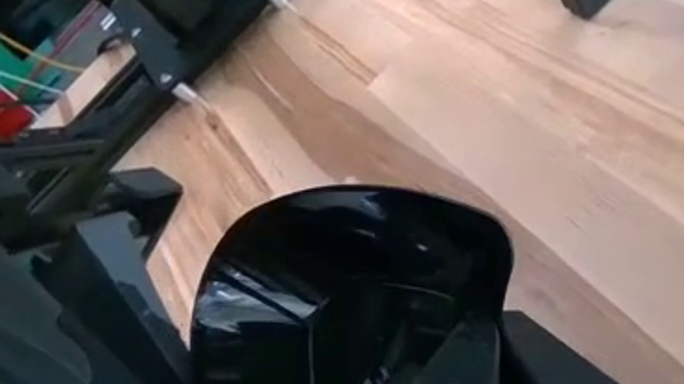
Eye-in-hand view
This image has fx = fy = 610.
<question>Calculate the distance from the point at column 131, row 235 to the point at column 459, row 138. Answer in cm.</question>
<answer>Roughly 18.9 centimetres.</answer>
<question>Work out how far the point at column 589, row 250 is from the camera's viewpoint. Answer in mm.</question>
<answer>That's 249 millimetres.</answer>
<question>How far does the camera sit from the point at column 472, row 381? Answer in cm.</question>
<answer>Estimated at 7.3 centimetres.</answer>
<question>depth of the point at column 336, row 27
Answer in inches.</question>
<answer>It's 17.8 inches away.</answer>
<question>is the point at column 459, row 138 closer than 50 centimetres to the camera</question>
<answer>yes</answer>
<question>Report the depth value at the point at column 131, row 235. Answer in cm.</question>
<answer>Looks like 19.0 centimetres.</answer>
